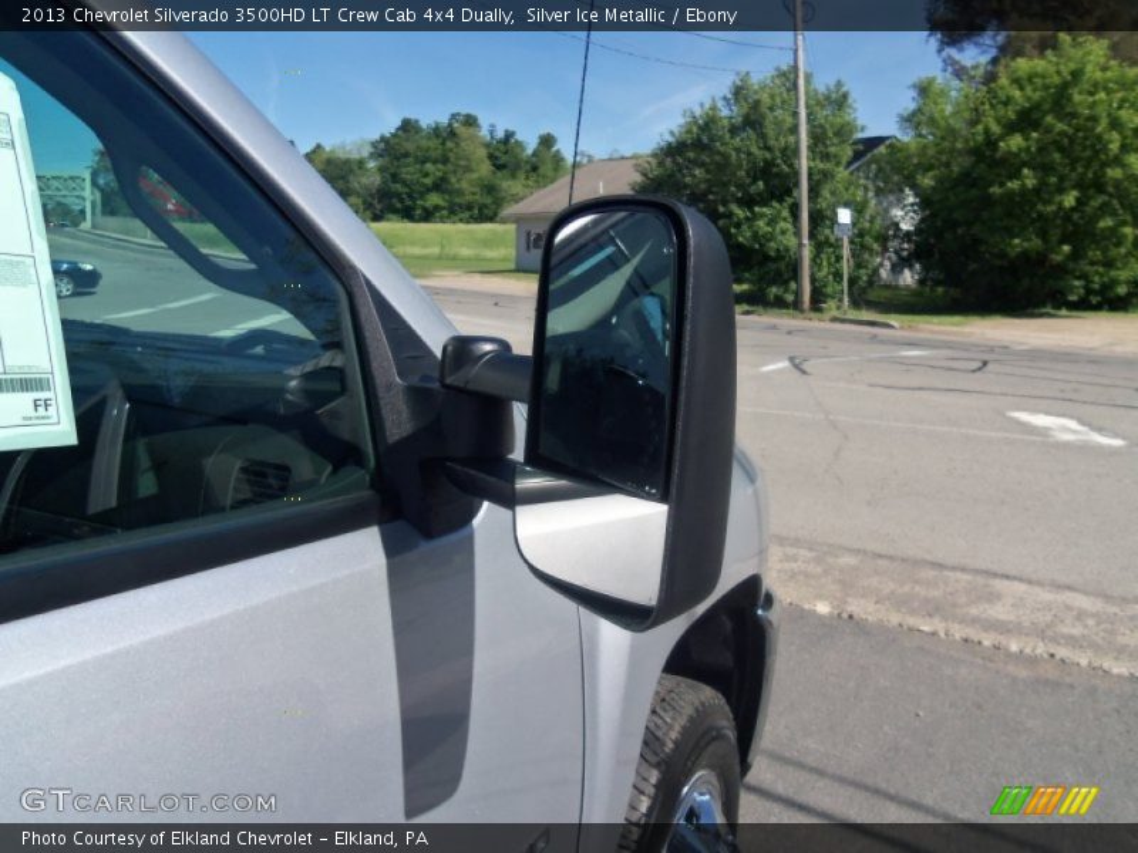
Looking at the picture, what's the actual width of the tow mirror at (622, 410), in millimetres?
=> 255 mm
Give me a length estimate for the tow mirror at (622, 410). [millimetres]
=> 365 mm
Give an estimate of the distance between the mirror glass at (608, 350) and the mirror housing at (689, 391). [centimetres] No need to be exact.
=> 14 cm
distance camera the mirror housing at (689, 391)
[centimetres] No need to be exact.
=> 134 cm
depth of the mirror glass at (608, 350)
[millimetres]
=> 1458 mm
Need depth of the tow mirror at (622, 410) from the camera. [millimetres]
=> 1420 mm
